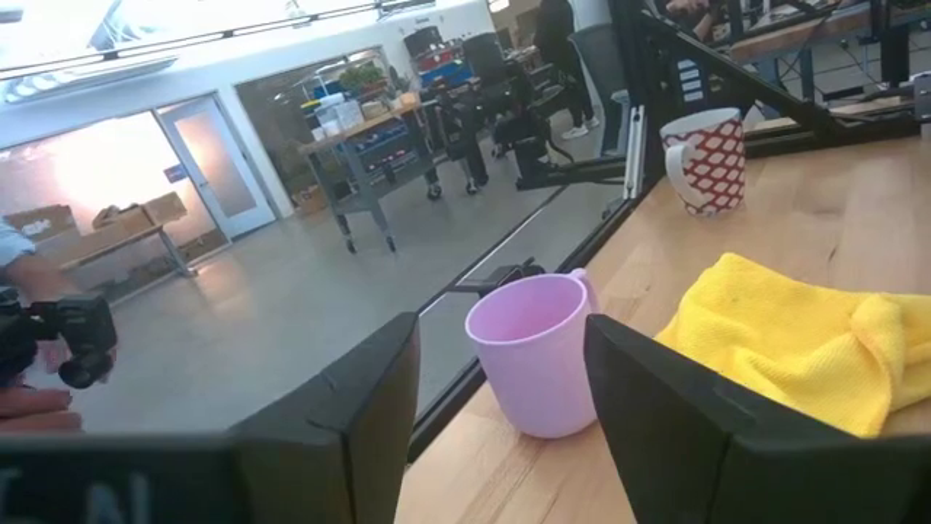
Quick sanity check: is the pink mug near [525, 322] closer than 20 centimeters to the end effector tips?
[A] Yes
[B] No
B
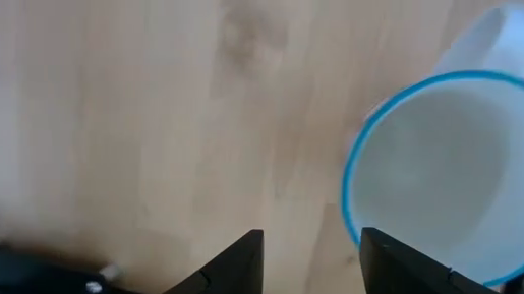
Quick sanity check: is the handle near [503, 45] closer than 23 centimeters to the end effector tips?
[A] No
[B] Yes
B
